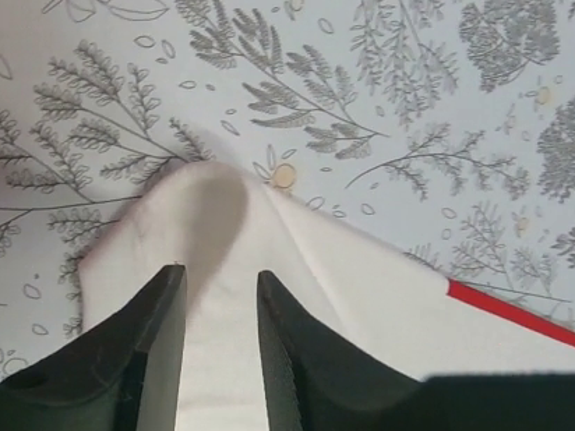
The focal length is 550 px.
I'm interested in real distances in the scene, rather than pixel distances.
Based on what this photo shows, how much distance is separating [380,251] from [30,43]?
17.9 cm

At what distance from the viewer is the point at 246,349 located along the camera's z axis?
0.777 ft

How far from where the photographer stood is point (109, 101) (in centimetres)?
17.8

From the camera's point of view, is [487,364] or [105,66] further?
[487,364]

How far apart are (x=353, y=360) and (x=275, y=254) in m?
0.147

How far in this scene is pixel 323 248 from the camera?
0.815ft

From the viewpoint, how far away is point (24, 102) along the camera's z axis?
0.536 feet

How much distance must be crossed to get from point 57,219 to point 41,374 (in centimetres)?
11.6

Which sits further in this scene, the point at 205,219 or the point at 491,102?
the point at 491,102

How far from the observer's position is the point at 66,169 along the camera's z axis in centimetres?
17.6

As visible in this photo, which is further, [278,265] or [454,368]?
[454,368]

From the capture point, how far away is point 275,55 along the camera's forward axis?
20.9cm

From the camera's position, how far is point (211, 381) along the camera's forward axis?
232 mm

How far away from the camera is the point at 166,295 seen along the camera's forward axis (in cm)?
11.8

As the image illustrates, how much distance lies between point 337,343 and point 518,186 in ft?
0.829

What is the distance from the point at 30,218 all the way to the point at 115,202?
0.097 ft

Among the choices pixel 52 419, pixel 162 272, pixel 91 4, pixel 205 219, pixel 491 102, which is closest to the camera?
pixel 52 419

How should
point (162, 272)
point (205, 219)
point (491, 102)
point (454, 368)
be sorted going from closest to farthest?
point (162, 272), point (205, 219), point (491, 102), point (454, 368)

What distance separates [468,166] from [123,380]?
247mm

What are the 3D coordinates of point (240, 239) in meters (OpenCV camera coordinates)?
(-0.019, 0.010, 0.221)

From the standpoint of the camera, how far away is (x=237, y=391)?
24.2 centimetres

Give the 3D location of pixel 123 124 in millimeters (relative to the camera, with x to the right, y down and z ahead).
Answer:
(-56, -31, 183)

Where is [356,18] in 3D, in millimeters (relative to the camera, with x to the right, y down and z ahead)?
(27, -79, 225)
